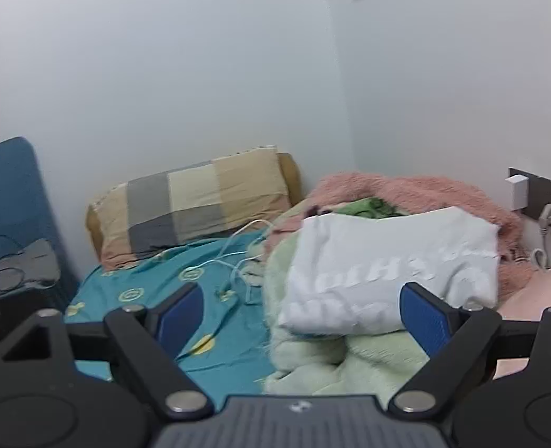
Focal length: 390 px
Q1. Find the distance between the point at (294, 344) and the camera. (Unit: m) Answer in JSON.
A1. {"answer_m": 0.51}

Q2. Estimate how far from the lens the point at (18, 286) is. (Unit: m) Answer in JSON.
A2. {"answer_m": 1.14}

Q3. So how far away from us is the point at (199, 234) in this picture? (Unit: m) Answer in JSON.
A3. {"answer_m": 1.25}

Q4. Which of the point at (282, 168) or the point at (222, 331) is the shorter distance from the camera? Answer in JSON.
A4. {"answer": "point at (222, 331)"}

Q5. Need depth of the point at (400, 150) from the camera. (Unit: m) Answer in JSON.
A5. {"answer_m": 1.22}

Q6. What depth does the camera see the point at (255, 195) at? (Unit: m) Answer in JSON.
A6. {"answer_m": 1.33}

